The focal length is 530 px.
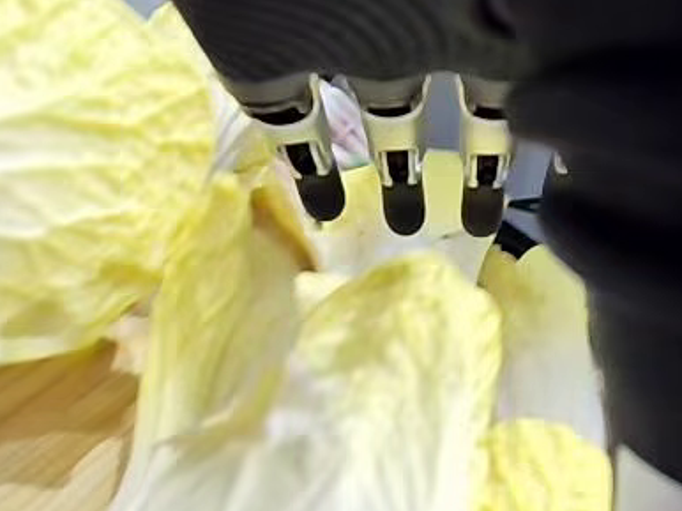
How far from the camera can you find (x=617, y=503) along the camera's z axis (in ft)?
0.230

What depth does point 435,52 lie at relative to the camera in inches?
2.87

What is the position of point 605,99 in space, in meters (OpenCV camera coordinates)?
(0.026, -0.016, 0.052)

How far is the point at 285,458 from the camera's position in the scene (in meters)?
0.189

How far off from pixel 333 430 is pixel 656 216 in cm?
15.8

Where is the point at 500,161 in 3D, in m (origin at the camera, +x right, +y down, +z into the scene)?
(0.051, -0.029, 0.167)

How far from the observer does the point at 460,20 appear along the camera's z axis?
65 mm

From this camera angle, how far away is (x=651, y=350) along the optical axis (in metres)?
0.057

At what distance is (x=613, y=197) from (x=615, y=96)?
0.011 meters

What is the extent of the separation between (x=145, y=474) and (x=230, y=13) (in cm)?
17.7

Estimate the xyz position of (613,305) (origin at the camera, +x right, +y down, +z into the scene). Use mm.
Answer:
(32, 6, 59)

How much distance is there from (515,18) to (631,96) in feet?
0.052

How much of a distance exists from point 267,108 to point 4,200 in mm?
119

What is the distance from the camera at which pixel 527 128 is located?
0.065m

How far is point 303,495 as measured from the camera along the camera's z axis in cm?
17.7

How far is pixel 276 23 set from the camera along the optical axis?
7.8cm

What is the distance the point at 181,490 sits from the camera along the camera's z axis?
0.191 metres
